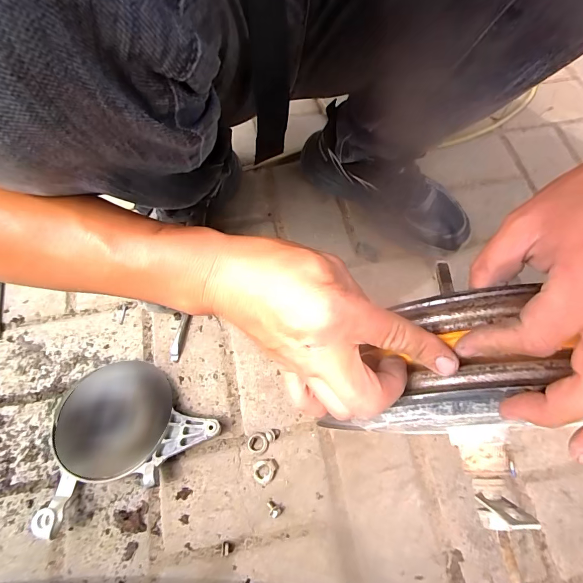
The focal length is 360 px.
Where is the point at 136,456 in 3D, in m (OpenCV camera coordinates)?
(-0.167, 0.178, 0.387)

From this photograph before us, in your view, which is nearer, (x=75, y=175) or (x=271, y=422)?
(x=75, y=175)

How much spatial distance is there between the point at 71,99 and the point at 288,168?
46.2 centimetres

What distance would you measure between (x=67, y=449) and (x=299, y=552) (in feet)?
0.89

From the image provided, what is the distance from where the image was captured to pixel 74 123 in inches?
5.31

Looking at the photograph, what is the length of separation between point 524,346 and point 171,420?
372 millimetres

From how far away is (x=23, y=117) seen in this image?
4.70 inches

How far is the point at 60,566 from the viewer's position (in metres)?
0.37

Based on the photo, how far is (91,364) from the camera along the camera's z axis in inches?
17.84

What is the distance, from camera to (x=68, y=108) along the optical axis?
0.13 meters

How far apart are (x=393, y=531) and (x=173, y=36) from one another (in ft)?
1.50

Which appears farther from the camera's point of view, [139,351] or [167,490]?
[139,351]

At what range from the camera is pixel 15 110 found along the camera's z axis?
116 millimetres

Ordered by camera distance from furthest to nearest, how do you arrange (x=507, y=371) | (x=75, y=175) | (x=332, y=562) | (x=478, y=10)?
(x=332, y=562) > (x=478, y=10) > (x=507, y=371) > (x=75, y=175)

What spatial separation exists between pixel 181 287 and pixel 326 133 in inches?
14.93

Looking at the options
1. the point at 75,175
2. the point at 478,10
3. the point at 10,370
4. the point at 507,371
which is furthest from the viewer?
the point at 10,370

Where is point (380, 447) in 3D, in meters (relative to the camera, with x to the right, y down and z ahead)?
(0.103, 0.179, 0.412)

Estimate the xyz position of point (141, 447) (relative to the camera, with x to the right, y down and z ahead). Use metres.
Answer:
(-0.164, 0.171, 0.391)

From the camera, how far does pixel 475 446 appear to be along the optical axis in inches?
10.94

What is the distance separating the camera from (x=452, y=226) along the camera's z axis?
1.567 feet

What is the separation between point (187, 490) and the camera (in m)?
0.40

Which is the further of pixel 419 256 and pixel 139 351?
pixel 419 256
